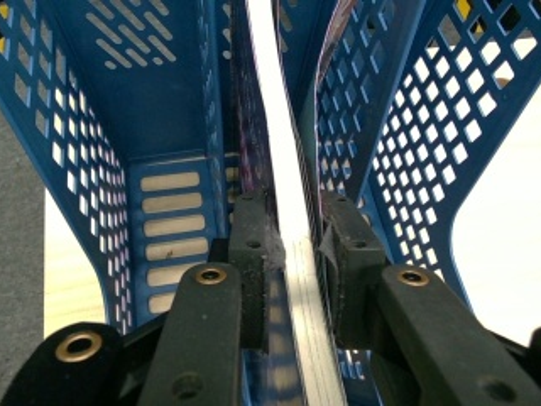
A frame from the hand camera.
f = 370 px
how far away is the spot at pixel [486, 139] from the camera in this shot
Use inches. Just the number.
9.1
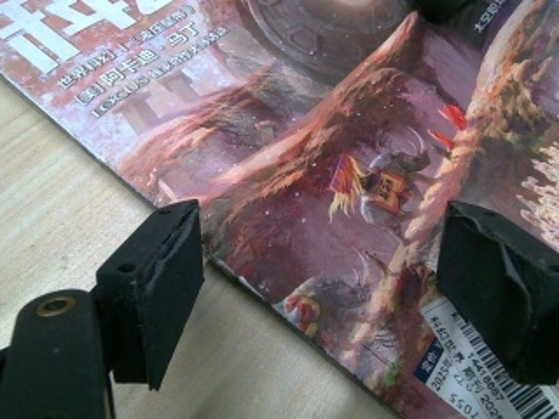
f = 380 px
how far away is the spot at pixel [177, 379] from the camera in this shot
Use inches. Just the number.
3.8
